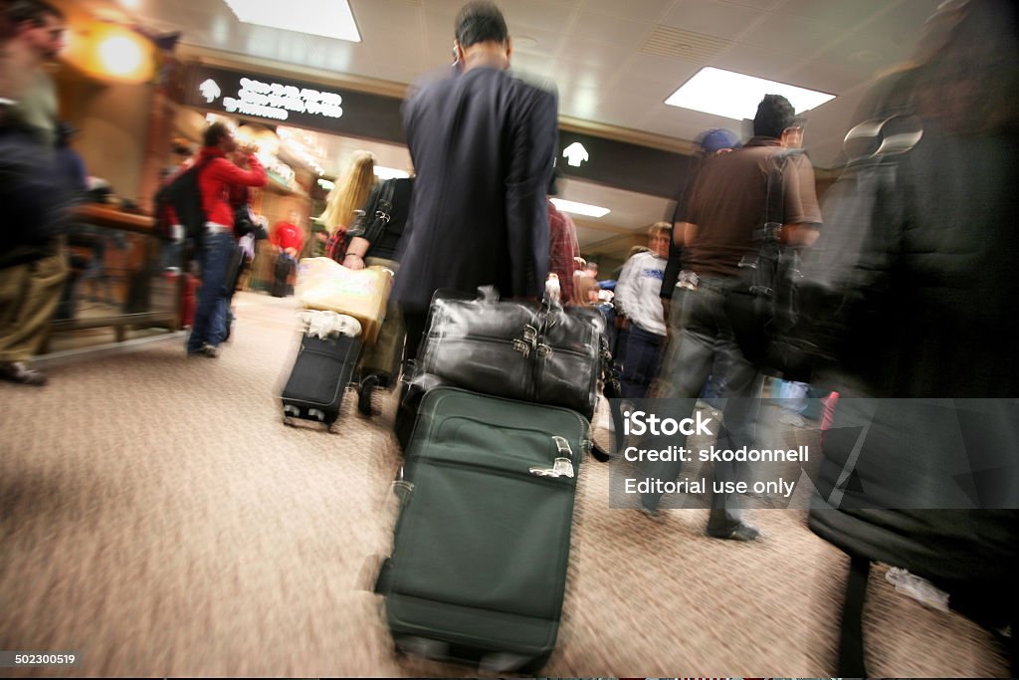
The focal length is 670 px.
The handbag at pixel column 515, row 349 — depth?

About 164.2 centimeters

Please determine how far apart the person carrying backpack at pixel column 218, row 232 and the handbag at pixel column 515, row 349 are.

About 345.0 centimeters

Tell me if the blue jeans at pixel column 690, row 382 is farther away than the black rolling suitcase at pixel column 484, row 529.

Yep

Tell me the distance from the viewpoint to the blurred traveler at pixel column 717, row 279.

About 267.4 centimeters

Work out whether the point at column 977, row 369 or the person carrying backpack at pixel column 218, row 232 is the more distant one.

The person carrying backpack at pixel column 218, row 232

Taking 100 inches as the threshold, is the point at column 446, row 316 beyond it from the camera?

Nope

